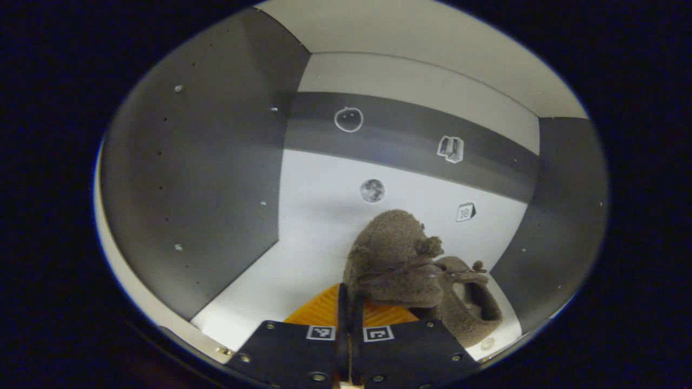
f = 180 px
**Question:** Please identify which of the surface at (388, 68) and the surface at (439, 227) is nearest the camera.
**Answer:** the surface at (388, 68)

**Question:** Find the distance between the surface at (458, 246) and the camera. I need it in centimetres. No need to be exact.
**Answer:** approx. 28 centimeters

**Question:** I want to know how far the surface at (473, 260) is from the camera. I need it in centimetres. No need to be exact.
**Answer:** approx. 28 centimeters

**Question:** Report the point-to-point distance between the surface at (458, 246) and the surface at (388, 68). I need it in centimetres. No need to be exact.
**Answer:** approx. 40 centimeters

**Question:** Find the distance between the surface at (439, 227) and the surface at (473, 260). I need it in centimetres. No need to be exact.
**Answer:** approx. 15 centimeters

